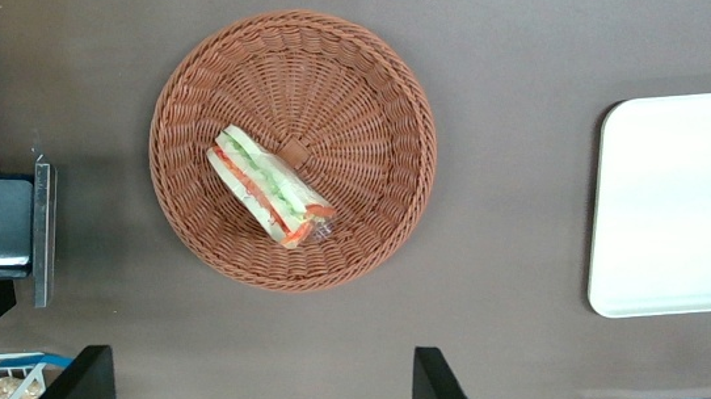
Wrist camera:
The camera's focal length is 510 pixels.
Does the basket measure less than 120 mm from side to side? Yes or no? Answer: No.
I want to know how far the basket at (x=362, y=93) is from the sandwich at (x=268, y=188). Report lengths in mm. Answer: 147 mm.
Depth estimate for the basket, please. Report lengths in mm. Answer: 544 mm.
